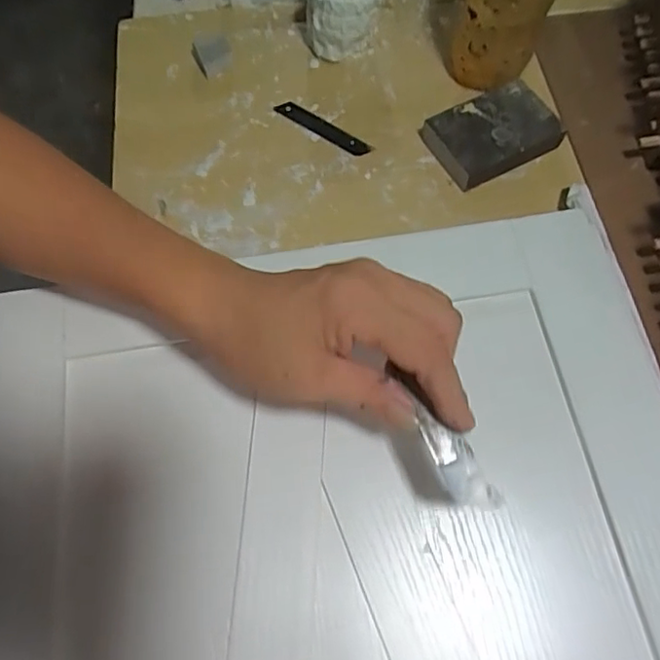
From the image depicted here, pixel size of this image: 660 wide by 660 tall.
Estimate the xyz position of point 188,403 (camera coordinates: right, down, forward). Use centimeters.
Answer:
(-8.3, 4.3, 34.4)

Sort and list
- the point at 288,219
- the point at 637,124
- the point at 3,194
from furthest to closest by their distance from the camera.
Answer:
1. the point at 637,124
2. the point at 288,219
3. the point at 3,194

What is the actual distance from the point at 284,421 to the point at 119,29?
18.55 inches

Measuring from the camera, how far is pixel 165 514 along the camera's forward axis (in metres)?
0.326

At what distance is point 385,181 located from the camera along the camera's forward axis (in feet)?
1.650

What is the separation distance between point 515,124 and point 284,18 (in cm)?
26.3

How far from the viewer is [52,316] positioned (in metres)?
0.358

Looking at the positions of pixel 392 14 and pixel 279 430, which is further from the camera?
pixel 392 14

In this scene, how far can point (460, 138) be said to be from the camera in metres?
0.481

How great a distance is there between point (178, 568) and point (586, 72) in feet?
1.745

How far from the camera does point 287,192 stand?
1.624ft

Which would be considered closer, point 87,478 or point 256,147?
point 87,478

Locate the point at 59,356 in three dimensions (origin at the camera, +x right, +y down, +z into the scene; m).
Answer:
(-0.165, 0.016, 0.353)

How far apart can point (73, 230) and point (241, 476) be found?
160 mm

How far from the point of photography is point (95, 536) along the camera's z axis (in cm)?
32.1

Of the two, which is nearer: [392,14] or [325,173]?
[325,173]

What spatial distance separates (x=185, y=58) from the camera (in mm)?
560

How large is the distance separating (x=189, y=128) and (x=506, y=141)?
0.293 m

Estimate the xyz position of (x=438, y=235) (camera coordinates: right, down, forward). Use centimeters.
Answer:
(7.1, -6.3, 38.1)

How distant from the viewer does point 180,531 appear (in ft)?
1.067

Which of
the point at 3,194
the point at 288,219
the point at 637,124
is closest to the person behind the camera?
the point at 3,194

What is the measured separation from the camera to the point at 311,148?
0.514 meters

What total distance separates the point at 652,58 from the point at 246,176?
1.224 feet
